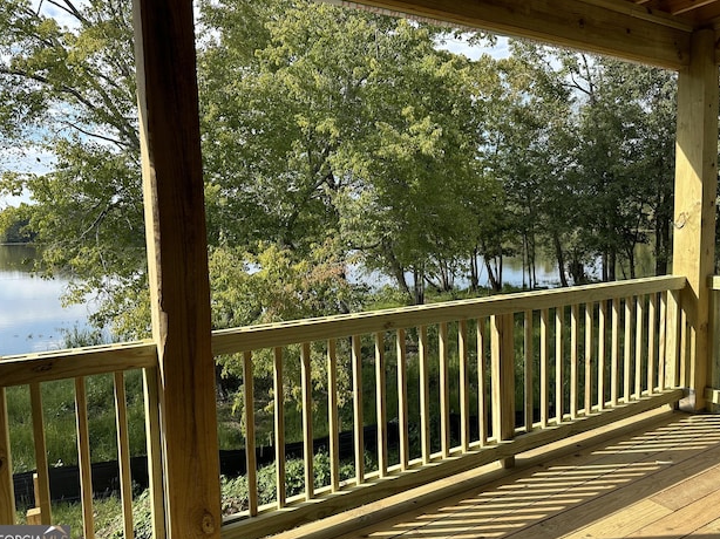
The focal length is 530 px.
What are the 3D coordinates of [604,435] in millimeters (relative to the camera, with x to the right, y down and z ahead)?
(1405, 953, 3045)

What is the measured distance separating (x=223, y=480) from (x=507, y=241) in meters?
6.45

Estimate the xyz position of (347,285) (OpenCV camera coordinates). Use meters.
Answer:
(-0.17, 0.22, 7.39)

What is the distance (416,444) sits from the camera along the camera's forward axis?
7136mm

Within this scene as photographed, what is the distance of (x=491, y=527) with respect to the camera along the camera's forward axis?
2.14 metres

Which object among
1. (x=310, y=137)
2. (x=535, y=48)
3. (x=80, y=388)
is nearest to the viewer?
(x=80, y=388)

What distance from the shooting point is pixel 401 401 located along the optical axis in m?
2.36

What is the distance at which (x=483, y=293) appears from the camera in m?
9.59

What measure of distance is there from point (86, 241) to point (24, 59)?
214 centimetres

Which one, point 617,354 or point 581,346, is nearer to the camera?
point 617,354

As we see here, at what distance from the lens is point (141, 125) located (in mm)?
1620

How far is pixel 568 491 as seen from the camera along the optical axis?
2.42m

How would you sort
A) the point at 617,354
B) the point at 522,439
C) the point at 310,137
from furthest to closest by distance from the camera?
the point at 310,137 → the point at 617,354 → the point at 522,439

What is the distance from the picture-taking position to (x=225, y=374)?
6264 mm

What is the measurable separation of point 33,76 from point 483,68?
6902 millimetres

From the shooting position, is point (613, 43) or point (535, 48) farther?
point (535, 48)

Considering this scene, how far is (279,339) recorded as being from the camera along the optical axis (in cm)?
200

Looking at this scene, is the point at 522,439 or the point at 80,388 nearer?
the point at 80,388

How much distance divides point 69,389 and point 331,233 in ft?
12.8

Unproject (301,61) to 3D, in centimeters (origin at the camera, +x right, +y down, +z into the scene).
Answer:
(-86, -307, 786)

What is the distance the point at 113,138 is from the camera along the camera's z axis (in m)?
6.64

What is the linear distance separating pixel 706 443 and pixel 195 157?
9.90 feet

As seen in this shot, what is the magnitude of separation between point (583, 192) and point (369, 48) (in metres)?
4.69
